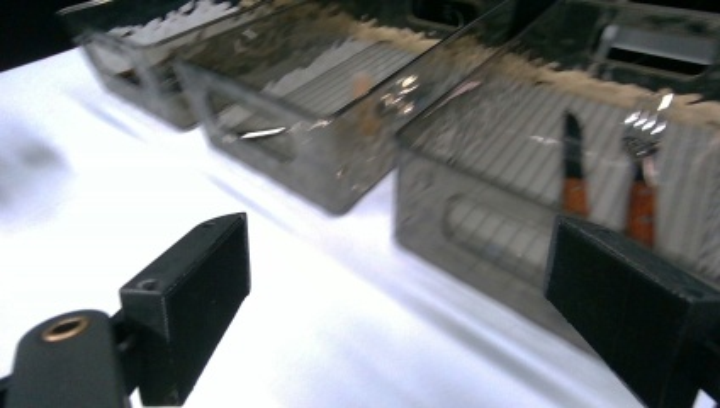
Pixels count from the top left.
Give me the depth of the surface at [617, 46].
Approx. 301 millimetres.
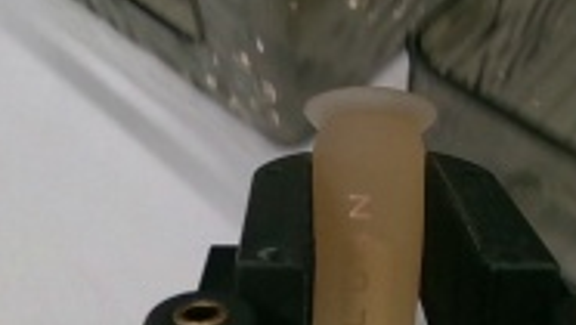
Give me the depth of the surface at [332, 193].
Approx. 87 millimetres.
